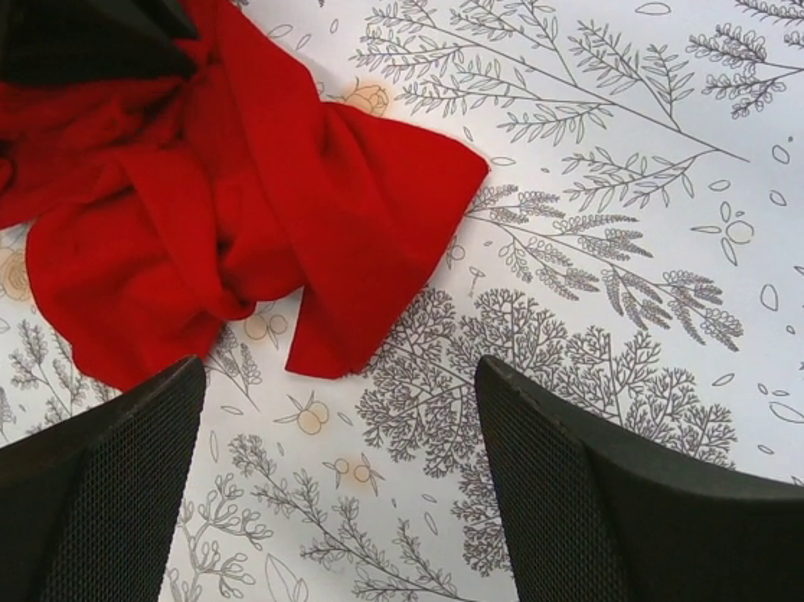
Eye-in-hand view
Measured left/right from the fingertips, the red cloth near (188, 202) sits 55 mm left.
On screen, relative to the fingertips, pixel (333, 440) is lower.
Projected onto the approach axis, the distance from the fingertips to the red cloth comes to 74 mm.
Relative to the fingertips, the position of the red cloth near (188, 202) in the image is higher.
